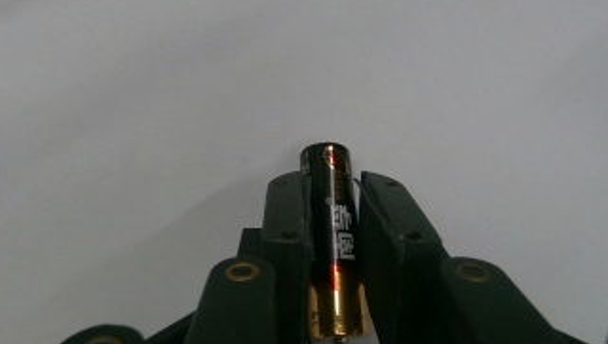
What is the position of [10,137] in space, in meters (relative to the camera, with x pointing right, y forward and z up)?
(-0.083, 0.114, 0.010)

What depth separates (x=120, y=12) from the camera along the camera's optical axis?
0.137 metres

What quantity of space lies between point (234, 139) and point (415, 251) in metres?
0.069

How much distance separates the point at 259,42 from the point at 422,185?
2.80 inches

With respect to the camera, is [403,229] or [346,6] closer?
[403,229]

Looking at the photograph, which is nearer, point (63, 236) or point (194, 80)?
point (63, 236)

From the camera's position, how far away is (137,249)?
106 millimetres

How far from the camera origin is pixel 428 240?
2.86 inches

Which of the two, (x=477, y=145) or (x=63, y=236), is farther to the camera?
(x=477, y=145)

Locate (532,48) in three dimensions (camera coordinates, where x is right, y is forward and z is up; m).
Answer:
(0.084, 0.156, 0.046)

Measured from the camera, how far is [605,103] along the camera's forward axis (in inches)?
5.89

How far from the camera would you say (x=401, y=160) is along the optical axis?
5.06 inches

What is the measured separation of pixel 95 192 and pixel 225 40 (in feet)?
0.211

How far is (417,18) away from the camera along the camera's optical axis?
154 mm

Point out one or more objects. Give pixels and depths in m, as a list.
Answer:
- black-and-gold battery (333,232): 0.093 m

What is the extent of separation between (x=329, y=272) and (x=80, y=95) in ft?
0.301

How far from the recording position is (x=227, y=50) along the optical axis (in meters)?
0.137

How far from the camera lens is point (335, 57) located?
0.464 ft
